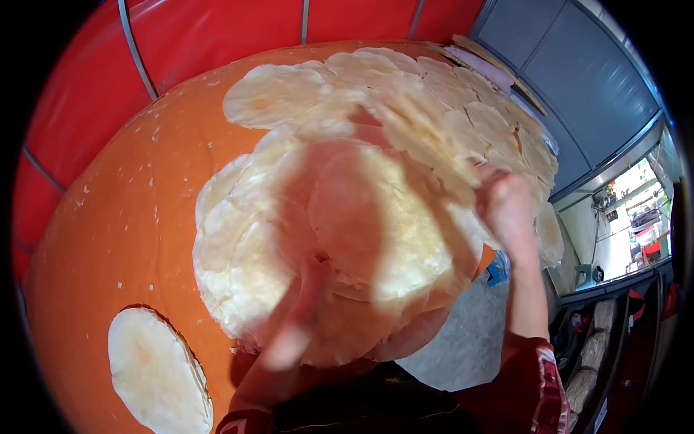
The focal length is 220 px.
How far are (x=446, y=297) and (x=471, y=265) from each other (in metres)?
0.13

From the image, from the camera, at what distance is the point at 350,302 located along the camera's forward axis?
421 mm

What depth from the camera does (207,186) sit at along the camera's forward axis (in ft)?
1.47

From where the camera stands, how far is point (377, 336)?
1.290 feet

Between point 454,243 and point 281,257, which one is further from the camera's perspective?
point 454,243

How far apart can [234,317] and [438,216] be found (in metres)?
0.53

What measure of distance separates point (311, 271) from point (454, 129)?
2.603 ft

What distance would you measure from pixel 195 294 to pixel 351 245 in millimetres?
361

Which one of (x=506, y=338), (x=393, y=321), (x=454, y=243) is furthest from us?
(x=454, y=243)

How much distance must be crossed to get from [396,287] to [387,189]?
0.768 feet

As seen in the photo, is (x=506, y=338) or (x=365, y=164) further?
(x=365, y=164)

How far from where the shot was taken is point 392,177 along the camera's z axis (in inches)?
21.42

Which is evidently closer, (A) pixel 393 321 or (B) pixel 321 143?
(A) pixel 393 321

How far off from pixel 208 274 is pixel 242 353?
0.18 metres

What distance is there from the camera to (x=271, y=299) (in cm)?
39.9

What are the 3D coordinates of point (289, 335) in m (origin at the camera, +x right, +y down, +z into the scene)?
(-0.086, 0.144, 0.284)

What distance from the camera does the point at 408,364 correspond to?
46.67 inches

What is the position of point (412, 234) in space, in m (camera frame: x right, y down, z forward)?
(0.141, 0.001, 0.495)

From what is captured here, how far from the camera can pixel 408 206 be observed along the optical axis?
1.719 ft

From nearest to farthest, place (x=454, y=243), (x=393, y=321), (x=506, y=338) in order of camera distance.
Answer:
1. (x=506, y=338)
2. (x=393, y=321)
3. (x=454, y=243)

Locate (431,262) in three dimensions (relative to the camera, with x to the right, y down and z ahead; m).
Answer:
(0.183, 0.066, 0.476)

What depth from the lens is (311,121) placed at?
1.927ft

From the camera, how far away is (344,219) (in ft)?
1.57
